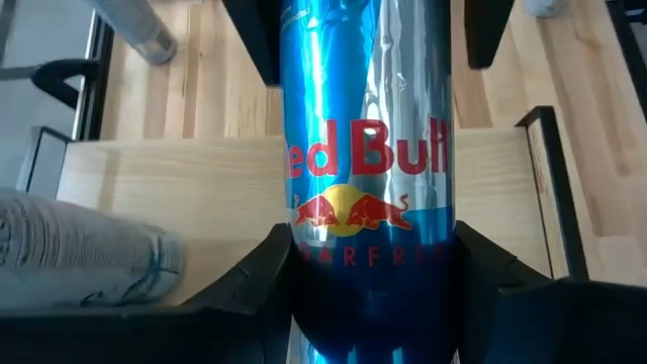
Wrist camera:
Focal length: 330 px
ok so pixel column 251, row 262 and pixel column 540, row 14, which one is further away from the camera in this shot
Pixel column 540, row 14.
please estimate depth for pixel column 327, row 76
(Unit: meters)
About 0.081 m.
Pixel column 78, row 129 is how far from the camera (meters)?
About 0.449 m.
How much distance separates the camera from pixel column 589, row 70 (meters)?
About 0.427 m.
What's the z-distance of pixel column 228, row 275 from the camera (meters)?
About 0.070 m.
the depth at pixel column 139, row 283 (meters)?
About 0.203 m.
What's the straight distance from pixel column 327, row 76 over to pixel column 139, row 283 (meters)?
About 0.191 m.
